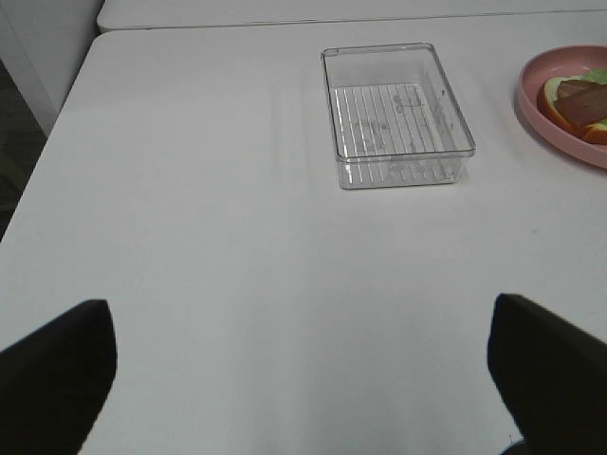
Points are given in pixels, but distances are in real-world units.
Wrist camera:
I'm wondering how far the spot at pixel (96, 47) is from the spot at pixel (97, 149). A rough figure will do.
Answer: 8 inches
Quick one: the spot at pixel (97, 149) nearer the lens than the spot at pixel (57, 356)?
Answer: no
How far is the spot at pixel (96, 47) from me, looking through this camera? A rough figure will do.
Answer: 26 inches
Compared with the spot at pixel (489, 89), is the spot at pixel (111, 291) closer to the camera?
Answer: yes
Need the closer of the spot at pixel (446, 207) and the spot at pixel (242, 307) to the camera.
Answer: the spot at pixel (242, 307)
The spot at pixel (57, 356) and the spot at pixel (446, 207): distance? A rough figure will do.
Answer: 16 inches
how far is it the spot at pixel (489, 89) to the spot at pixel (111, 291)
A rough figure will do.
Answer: 19 inches
